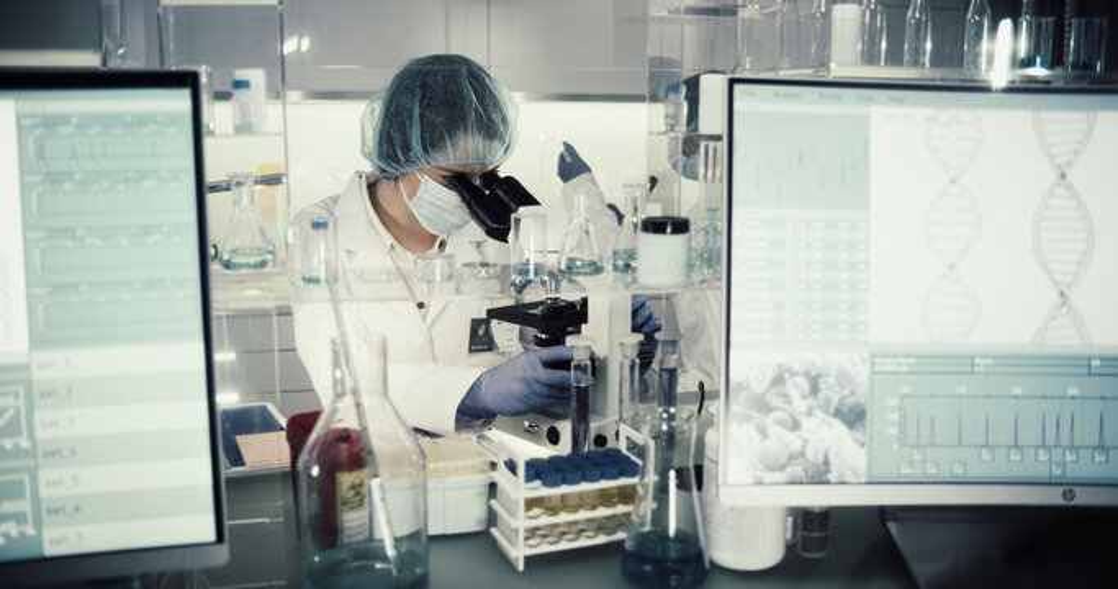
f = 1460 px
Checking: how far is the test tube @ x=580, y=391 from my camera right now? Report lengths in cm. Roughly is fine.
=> about 156 centimetres
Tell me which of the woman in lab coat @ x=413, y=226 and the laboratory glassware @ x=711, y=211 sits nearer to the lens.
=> the laboratory glassware
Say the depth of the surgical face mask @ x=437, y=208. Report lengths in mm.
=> about 2078 millimetres
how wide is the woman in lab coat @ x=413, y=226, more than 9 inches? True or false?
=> true
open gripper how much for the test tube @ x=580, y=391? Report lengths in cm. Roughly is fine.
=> about 2 centimetres
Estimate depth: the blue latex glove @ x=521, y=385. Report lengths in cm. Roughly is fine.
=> about 181 centimetres
